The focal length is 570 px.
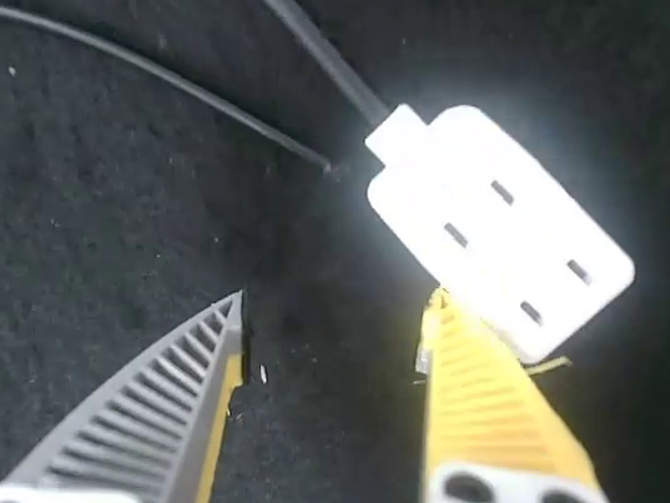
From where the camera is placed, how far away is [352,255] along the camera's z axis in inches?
5.39

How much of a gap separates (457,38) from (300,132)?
41mm

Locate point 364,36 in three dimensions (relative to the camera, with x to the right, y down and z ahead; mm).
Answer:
(7, -49, 128)

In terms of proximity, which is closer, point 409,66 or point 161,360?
point 161,360

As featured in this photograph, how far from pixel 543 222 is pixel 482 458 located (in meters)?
0.05

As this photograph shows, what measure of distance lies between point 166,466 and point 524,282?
7.8 centimetres

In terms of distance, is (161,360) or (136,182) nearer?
(161,360)

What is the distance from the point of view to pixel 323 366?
5.60 inches

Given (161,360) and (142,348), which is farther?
(142,348)

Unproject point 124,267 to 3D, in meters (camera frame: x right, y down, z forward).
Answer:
(-0.051, 0.004, 0.135)

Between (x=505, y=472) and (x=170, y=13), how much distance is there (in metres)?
0.11

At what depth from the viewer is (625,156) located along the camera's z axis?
0.440 feet

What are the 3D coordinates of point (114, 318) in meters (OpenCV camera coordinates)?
(-0.054, 0.016, 0.137)

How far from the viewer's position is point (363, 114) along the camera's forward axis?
0.13 metres

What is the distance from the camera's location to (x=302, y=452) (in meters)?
0.15

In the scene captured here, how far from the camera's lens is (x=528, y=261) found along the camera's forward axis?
4.72 inches

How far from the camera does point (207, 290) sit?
13.7cm

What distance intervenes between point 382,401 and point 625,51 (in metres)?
0.10

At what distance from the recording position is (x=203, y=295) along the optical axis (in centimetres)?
13.7

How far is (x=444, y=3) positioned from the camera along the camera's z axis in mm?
127

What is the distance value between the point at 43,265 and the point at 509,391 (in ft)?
0.35
